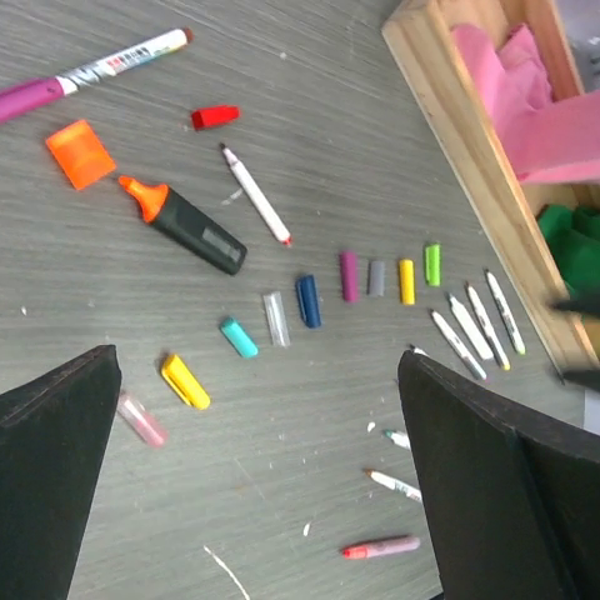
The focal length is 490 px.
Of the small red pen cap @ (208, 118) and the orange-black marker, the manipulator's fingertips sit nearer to the orange-black marker.
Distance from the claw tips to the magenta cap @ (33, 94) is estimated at 8.1 in.
